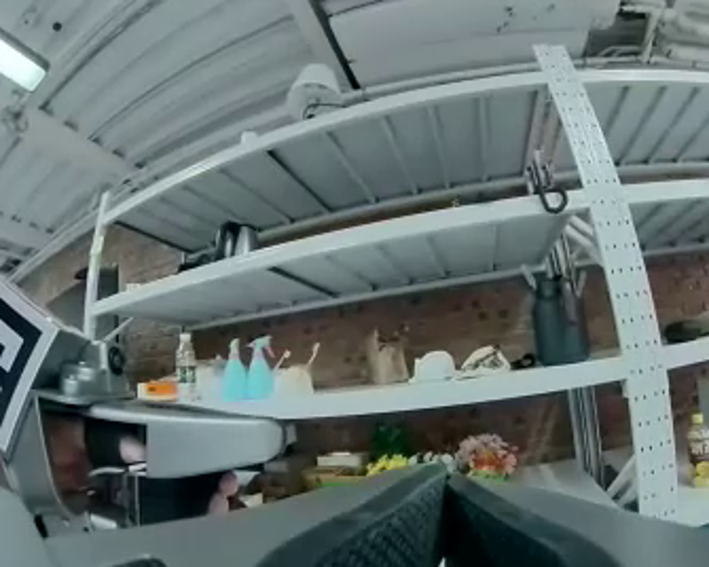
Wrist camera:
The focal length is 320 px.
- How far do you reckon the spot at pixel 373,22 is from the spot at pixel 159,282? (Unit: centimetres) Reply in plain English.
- The distance is about 136 cm.
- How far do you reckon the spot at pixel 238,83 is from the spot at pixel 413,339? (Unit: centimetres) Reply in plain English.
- The distance is about 191 cm.
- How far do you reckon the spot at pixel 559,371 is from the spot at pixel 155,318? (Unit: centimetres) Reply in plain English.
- The distance is about 172 cm.
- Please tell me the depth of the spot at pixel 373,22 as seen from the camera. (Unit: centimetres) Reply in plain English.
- About 127 cm from the camera.
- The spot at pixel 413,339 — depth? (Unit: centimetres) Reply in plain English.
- 138 cm, roughly.
